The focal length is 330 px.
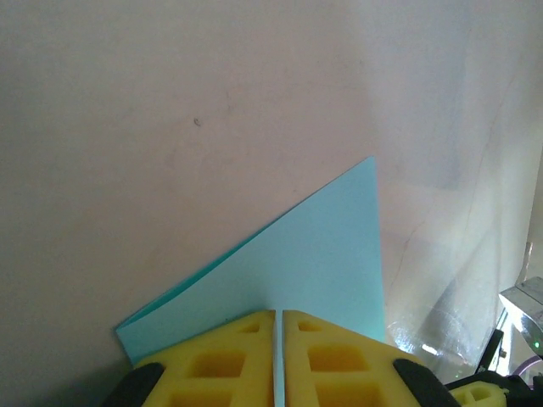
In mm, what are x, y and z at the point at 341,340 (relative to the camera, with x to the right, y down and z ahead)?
(15, 30, 72)

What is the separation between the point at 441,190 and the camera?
0.181m

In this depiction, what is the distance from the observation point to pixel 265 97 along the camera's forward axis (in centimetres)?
7.9

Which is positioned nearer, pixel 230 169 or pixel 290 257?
pixel 230 169

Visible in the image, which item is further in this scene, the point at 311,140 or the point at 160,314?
the point at 311,140

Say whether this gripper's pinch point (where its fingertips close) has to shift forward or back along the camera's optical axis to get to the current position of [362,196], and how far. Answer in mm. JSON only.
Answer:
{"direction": "forward", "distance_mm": 27}

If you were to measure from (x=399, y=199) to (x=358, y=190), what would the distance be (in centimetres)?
3.6

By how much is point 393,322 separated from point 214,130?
0.141 metres

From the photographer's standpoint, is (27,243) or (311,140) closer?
(27,243)

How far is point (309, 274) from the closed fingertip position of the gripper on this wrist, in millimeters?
20

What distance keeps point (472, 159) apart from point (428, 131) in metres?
0.081

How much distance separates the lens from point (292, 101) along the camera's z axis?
86mm

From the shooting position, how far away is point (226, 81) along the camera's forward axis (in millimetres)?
70

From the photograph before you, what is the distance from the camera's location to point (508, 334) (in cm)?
47.1

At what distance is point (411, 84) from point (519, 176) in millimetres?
307

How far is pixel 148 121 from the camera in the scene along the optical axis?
0.198 feet

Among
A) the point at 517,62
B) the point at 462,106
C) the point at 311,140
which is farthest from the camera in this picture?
the point at 517,62

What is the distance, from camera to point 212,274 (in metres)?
0.077

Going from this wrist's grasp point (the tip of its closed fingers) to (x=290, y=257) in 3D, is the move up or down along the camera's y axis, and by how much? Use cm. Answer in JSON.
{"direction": "up", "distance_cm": 1.9}

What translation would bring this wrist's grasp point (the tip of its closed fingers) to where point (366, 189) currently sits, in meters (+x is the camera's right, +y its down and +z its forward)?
(0.033, -0.040, 0.028)

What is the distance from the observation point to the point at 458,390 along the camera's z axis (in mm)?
212

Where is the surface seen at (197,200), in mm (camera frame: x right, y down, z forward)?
(-16, -1, 71)

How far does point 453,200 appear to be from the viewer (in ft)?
0.655

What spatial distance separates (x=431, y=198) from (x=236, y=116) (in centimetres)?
13.4

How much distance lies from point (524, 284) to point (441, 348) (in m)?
0.088

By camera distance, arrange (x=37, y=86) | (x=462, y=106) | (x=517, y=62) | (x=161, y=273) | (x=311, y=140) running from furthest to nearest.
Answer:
(x=517, y=62), (x=462, y=106), (x=311, y=140), (x=161, y=273), (x=37, y=86)

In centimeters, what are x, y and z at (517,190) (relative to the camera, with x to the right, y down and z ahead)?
(26.5, -1.4, 35.6)
